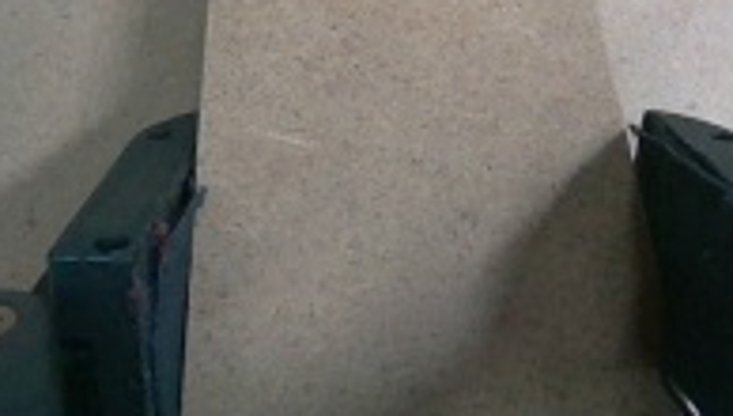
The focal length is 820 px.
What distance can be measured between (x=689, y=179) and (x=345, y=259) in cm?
3.6

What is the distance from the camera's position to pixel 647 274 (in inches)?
3.47

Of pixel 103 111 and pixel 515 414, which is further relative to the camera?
pixel 103 111

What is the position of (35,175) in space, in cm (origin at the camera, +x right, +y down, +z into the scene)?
(-4.8, -0.5, 11.6)

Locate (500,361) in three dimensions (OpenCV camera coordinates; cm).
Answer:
(1.3, 1.5, 8.4)

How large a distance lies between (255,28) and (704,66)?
79mm

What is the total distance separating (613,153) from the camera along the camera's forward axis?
3.57 inches

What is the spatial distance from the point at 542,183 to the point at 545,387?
21mm

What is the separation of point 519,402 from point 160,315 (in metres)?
0.04

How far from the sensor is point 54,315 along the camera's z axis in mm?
70

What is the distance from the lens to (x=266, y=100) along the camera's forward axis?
8.8 centimetres

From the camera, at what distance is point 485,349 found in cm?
8.4

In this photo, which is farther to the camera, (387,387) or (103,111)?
(103,111)

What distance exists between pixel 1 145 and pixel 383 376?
0.227ft

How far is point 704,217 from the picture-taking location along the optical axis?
0.08 meters

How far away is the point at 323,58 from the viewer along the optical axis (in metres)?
0.09

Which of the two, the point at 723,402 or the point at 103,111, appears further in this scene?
the point at 103,111

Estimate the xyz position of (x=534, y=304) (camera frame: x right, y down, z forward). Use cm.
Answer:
(1.7, 1.0, 8.6)

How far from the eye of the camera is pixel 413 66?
0.291 feet

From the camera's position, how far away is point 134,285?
6.9 centimetres
